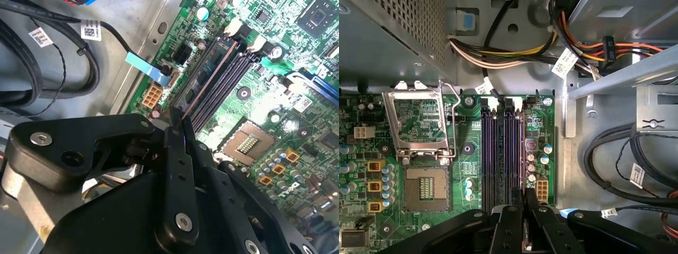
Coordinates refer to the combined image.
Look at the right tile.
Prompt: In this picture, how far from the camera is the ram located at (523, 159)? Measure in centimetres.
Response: 18.5

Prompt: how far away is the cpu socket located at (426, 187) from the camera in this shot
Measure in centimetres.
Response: 19.0

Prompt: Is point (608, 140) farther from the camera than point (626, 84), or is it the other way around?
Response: point (608, 140)

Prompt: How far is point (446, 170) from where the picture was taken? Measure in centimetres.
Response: 19.0

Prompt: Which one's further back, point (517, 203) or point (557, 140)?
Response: point (557, 140)

